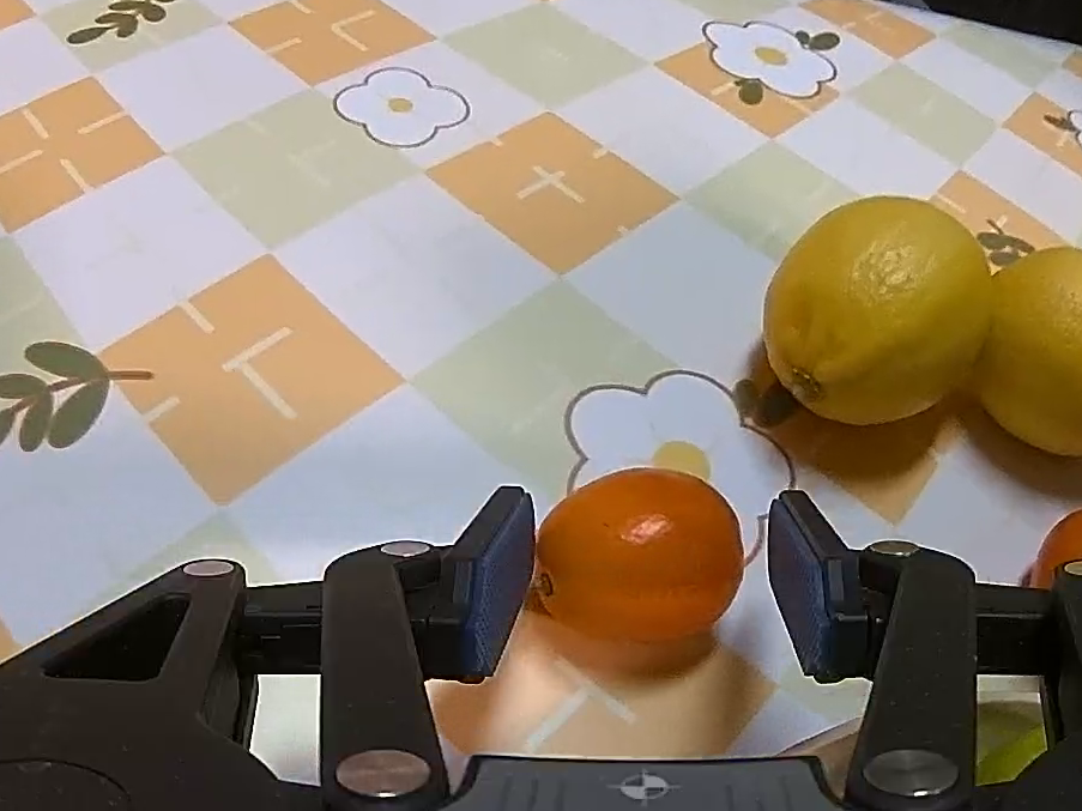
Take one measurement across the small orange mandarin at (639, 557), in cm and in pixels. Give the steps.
Real size ≈ 3.7 cm
Edges: (602, 644), (678, 471)
Apparent size = √((678 - 602)² + (644 - 471)²) = 189 px
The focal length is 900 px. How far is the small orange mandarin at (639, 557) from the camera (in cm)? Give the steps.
Depth = focal length × real size / apparent size = 900 × 3.7 / 189 = 17.6 cm
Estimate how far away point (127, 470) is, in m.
0.174
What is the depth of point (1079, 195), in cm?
34.9
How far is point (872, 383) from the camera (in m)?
0.205
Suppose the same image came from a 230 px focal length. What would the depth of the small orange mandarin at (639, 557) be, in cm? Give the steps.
Depth = focal length × real size / apparent size = 230 × 3.7 / 189 = 4.5 cm
